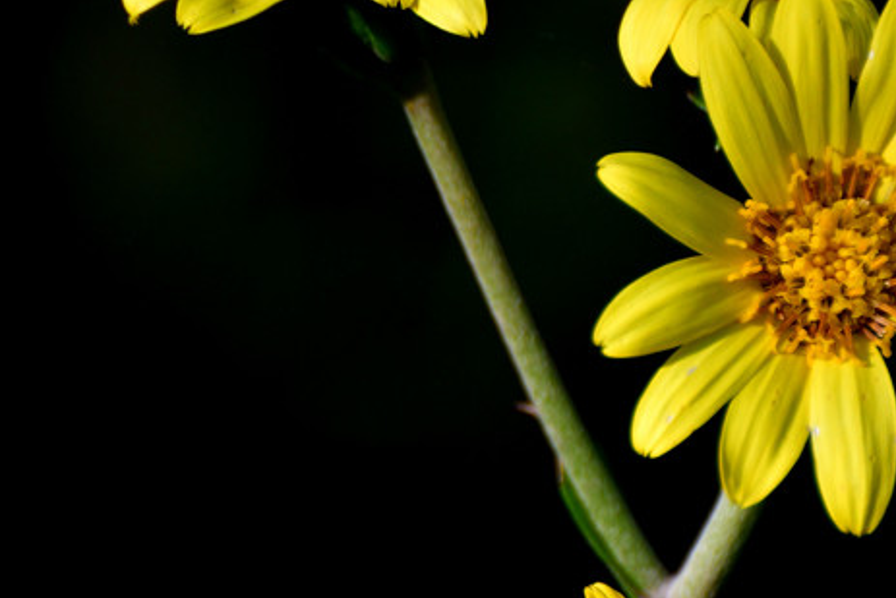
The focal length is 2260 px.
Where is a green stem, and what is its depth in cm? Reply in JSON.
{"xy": [523, 333], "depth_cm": 20.5}
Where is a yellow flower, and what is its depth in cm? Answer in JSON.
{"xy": [844, 248], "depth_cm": 19.9}
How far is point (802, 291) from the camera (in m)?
0.199
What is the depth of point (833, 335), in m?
0.198
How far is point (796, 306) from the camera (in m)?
0.199
